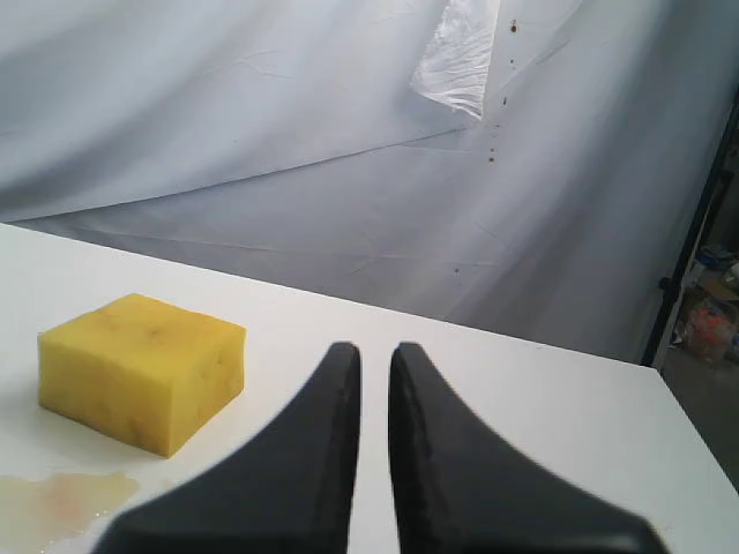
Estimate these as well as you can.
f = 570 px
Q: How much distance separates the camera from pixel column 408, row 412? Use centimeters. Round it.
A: approx. 9 centimeters
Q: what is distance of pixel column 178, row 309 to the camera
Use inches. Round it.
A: approx. 19 inches
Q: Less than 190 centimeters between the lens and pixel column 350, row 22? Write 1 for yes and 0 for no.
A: 1
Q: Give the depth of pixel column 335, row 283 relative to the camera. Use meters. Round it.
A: approx. 1.29 meters
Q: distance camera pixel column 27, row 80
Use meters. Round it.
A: approx. 1.11 meters
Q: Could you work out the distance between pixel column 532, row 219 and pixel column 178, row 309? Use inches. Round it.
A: approx. 36 inches
